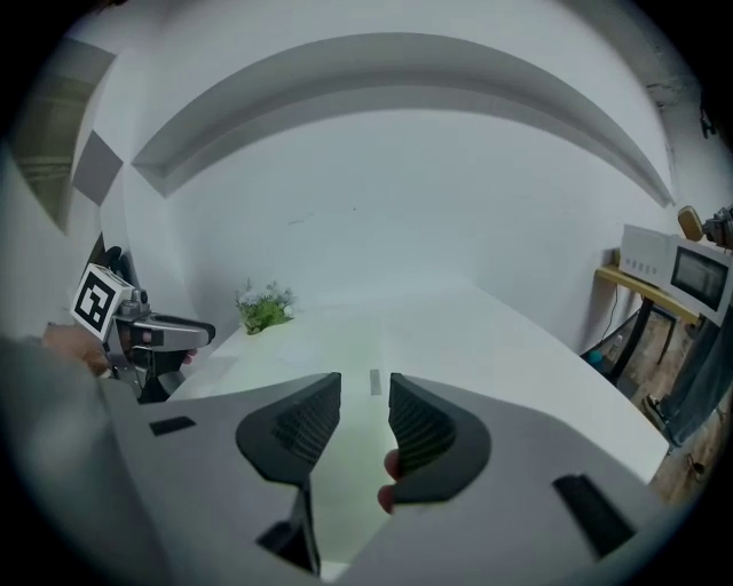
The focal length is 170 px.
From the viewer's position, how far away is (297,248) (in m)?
0.49

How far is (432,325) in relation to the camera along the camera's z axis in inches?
14.34

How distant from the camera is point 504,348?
250 mm

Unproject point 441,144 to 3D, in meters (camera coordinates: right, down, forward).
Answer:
(0.211, -0.419, 0.394)

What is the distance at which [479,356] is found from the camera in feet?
0.82

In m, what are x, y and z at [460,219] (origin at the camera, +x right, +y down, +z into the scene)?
(0.277, -0.209, 0.464)

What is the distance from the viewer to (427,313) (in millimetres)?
417

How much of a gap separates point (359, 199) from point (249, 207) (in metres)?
0.34

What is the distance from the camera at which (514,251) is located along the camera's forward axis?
49.3 centimetres

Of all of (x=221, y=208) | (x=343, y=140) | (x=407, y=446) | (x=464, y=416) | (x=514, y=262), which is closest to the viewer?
(x=464, y=416)

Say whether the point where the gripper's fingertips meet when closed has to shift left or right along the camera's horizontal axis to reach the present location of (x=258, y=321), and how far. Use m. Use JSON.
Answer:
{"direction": "left", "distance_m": 0.317}

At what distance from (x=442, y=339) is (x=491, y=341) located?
9.4 centimetres

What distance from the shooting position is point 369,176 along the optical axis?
429 mm

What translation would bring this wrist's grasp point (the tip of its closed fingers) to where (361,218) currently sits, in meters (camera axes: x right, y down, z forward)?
(-0.014, -0.252, 0.359)

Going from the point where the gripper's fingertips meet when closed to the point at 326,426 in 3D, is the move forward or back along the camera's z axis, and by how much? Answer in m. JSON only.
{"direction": "back", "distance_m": 0.023}

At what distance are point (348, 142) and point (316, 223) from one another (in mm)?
251

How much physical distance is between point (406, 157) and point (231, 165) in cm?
54.3

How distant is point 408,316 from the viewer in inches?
16.42

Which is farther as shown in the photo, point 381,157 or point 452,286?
point 452,286

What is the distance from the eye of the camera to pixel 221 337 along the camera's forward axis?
23.53 inches

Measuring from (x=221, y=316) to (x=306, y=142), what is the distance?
0.69 m

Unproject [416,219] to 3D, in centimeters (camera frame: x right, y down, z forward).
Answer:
(13.6, -20.0, 46.6)

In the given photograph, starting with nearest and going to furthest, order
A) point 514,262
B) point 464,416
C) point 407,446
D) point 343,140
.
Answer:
1. point 464,416
2. point 407,446
3. point 343,140
4. point 514,262

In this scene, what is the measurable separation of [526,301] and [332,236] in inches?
30.33

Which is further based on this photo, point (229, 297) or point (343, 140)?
point (229, 297)

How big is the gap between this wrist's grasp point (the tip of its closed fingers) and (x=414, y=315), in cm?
33.2

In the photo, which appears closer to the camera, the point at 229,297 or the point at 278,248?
the point at 278,248
